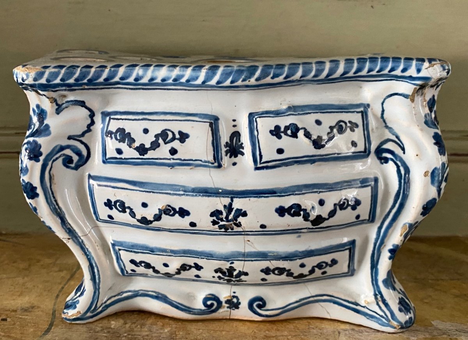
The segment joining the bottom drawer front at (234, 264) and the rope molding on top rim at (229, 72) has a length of 103 millimetres.
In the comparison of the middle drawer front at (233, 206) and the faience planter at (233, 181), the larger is the faience planter.
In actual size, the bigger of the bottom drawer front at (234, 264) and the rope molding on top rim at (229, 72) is the rope molding on top rim.
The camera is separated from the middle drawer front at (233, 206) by 374 millimetres.
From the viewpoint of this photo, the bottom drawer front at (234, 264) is 388 millimetres away.
